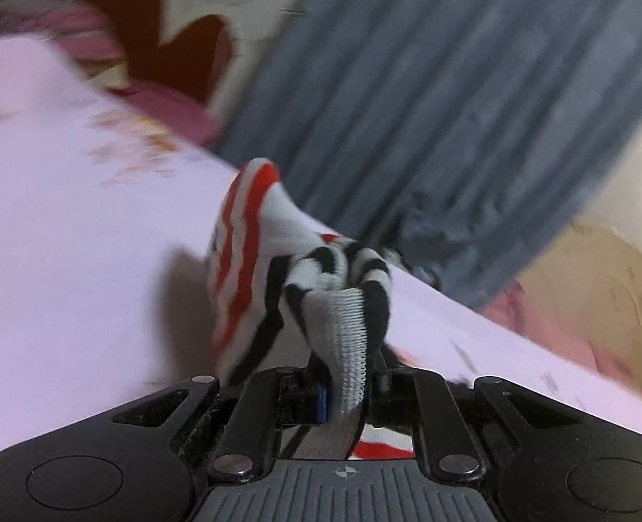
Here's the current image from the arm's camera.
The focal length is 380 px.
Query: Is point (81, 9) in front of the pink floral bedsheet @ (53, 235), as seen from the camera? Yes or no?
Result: no
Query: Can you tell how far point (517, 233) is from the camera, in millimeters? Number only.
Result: 1495
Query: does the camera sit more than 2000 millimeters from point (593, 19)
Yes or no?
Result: no
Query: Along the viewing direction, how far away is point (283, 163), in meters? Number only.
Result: 1.561
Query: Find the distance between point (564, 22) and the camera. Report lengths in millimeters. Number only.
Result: 1130
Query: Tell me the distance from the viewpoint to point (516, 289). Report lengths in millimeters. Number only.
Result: 1722
